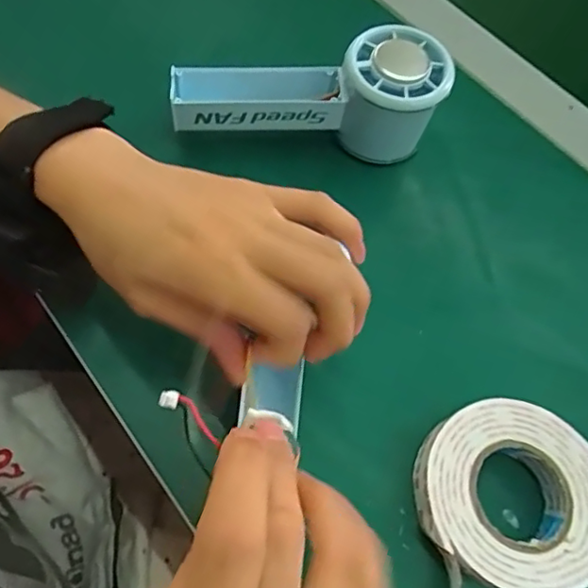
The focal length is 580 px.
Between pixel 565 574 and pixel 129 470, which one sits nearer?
pixel 565 574

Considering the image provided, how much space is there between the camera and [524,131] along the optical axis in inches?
14.18

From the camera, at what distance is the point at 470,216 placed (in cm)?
34.1

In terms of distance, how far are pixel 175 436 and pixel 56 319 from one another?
85 mm

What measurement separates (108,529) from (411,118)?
1.167 feet

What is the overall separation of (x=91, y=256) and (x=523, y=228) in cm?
23.9

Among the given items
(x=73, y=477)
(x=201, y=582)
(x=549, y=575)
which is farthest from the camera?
(x=73, y=477)

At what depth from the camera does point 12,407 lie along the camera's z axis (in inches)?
16.82

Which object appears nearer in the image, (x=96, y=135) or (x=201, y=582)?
(x=201, y=582)

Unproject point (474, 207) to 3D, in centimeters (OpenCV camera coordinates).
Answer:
(10.3, -5.1, 34.2)

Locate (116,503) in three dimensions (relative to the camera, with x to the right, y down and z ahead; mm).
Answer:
(-132, 153, 441)

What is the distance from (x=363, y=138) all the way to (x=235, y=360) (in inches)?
6.38

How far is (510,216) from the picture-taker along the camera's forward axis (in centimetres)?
34.1

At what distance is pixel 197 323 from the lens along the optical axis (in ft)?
0.742

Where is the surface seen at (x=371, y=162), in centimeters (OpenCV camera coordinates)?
(4.5, -7.8, 34.2)

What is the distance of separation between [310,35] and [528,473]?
0.326 m

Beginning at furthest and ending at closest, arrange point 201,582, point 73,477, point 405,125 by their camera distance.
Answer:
point 73,477
point 405,125
point 201,582

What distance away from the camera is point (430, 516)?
0.264m

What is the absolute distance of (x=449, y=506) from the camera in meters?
0.266

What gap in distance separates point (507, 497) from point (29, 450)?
1.003 feet

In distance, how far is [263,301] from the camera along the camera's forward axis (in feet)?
0.709

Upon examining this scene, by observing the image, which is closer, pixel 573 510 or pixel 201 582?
pixel 201 582

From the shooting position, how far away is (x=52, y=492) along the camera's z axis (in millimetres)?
403
